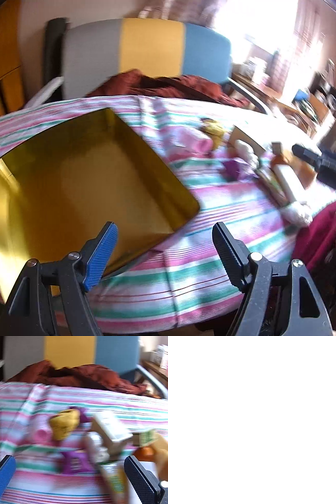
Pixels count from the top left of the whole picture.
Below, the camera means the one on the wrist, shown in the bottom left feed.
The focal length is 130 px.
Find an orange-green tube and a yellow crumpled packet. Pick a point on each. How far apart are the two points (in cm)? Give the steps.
Orange-green tube: at (115, 485), depth: about 19.4 cm
Yellow crumpled packet: at (64, 426), depth: about 26.6 cm
Difference in the image plane: about 13.6 cm
Depth difference = 26.6 - 19.4 = 7.2 cm
Straight-line distance = sqrt(difference in the image plane^2 + depth difference^2) = sqrt(13.6^2 + 7.2^2) = 15.4 cm
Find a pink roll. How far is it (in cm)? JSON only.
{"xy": [42, 436], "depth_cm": 26.2}
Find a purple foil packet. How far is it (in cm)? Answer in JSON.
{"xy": [74, 463], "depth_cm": 22.0}
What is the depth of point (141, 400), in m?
0.469
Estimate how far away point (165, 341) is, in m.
0.967
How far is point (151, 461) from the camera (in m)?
0.219
